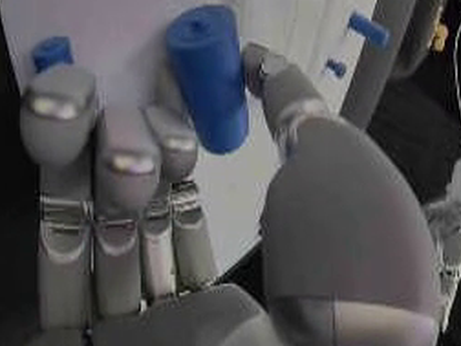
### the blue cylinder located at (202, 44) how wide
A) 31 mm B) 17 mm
A

